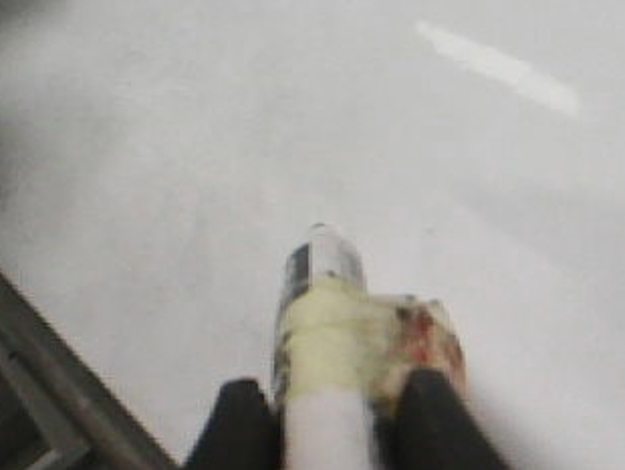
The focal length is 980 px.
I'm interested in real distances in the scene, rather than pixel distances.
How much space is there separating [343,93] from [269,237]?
52 millimetres

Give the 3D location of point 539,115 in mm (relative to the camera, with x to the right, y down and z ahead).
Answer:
(55, -29, 235)

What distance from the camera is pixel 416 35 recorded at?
26.3 centimetres

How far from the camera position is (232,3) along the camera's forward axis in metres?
0.32

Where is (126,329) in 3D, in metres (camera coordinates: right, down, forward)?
(-0.067, 0.034, 0.358)

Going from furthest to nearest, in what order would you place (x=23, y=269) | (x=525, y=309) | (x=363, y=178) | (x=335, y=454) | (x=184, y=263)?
(x=23, y=269)
(x=184, y=263)
(x=363, y=178)
(x=525, y=309)
(x=335, y=454)

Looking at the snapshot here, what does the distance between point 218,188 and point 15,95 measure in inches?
5.57

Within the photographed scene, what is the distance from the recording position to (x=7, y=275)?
419 millimetres

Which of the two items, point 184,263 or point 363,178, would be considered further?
point 184,263

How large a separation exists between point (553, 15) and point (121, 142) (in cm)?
18.2

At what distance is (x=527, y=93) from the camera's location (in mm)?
238

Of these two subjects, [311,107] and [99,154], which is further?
[99,154]

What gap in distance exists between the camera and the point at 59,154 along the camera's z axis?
39.3 cm

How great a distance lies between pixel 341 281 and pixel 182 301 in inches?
8.19

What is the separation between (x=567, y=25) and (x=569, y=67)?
0.033ft

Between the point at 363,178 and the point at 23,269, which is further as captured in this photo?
the point at 23,269

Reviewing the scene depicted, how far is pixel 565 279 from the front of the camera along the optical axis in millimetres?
230

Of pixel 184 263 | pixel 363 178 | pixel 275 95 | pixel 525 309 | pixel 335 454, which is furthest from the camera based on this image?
pixel 184 263

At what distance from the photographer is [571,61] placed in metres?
0.23

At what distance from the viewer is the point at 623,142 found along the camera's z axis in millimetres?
219

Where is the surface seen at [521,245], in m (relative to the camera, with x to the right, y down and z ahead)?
(0.051, 0.002, 0.239)

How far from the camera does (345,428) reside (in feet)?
0.33

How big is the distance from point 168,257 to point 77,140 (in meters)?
0.07
